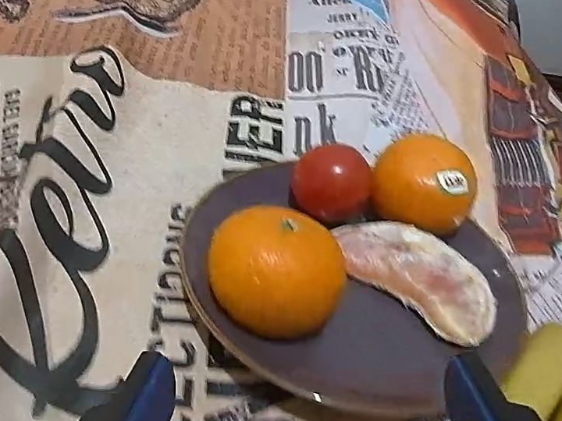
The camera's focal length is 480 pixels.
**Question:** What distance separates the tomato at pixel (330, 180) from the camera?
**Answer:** Roughly 10.9 in.

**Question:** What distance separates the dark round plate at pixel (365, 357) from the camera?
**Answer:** Roughly 8.9 in.

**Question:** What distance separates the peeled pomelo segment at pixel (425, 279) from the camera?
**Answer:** Roughly 10.1 in.

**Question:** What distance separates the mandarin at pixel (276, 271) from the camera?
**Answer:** Roughly 7.9 in.

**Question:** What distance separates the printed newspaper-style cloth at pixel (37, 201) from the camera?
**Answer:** Roughly 9.2 in.

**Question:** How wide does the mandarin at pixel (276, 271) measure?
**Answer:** Roughly 2.5 in.

